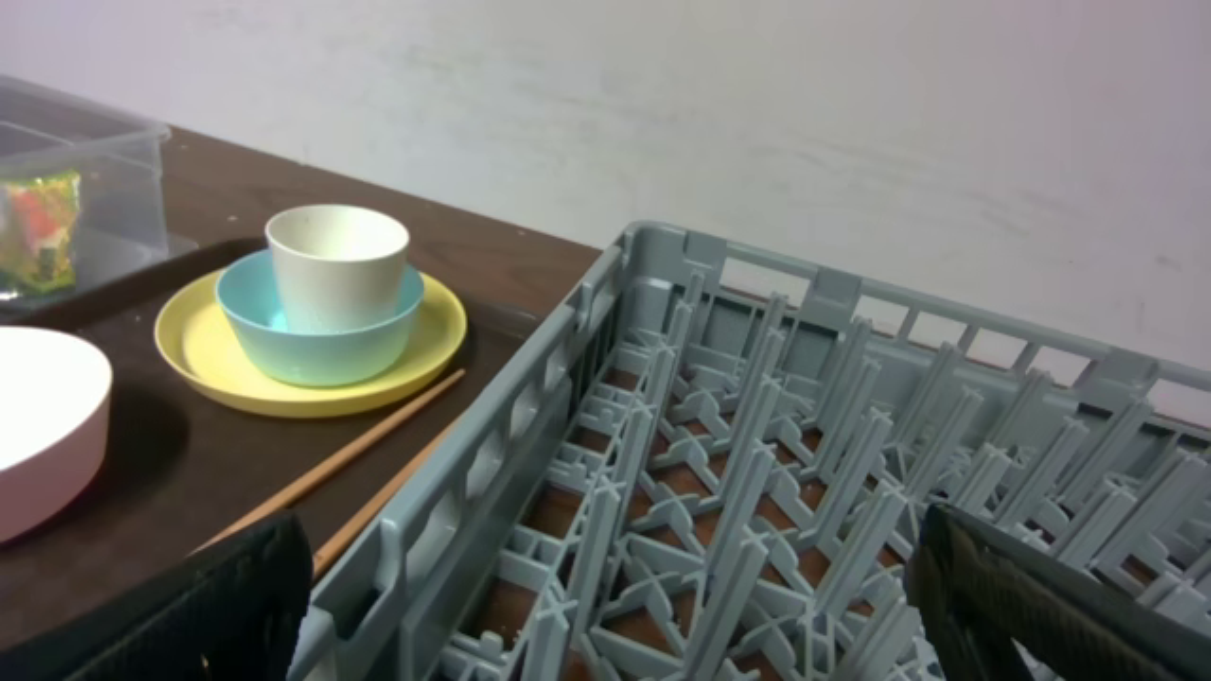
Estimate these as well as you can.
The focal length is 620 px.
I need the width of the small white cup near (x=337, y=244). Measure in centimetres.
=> 6.8
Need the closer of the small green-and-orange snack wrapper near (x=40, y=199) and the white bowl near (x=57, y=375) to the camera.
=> white bowl
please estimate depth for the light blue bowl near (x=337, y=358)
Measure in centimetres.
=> 35.0
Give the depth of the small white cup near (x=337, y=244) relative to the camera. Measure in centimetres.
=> 37.3
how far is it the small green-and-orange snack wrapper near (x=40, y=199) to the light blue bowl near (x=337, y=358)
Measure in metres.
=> 0.203
